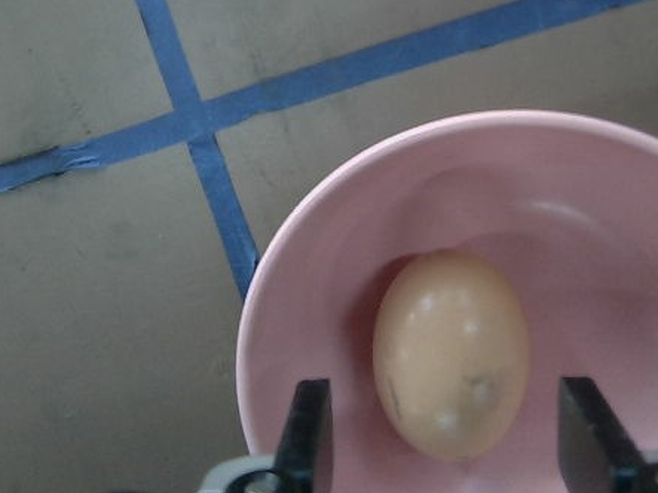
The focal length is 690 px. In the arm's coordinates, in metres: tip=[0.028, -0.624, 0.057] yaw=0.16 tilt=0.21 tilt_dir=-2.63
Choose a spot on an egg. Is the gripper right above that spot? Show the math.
Egg: at (452, 334)
Where the gripper would land: (449, 383)
Offset right in the image: about 0.000 m
Offset up in the image: about 0.012 m
Image right, in the arm's axes = (cos(yaw), sin(yaw)) = (cos(0.16), sin(0.16)) = (0.987, 0.159)
Image up, in the arm's axes = (-sin(yaw), cos(yaw)) = (-0.159, 0.987)
Move = offset right * image right + offset up * image up = 0.000 * (0.987, 0.159) + 0.012 * (-0.159, 0.987) = (-0.002, 0.012) m
Target = tip + move = (0.028, -0.624) + (-0.002, 0.012) = (0.026, -0.612) m
Distance to move = sqrt((-0.002)^2 + 0.012^2) = 0.012 m
Lined up (within 0.02 m)? 0.012 < 0.02, so yes
